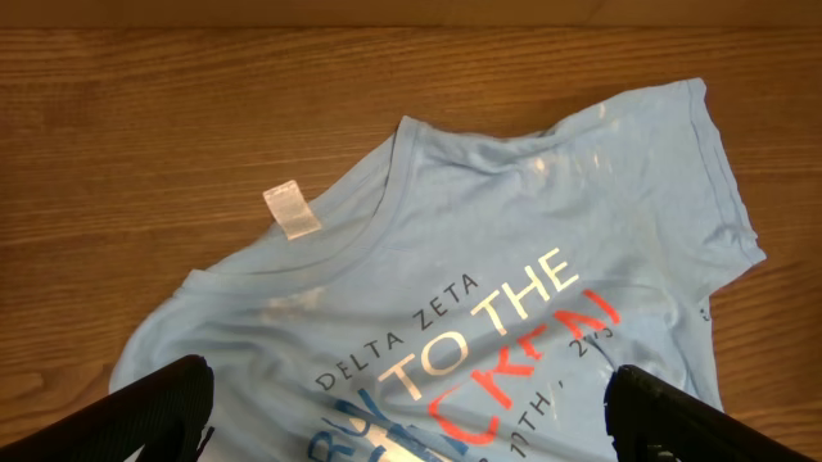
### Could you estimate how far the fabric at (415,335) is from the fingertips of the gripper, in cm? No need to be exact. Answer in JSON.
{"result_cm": 23}

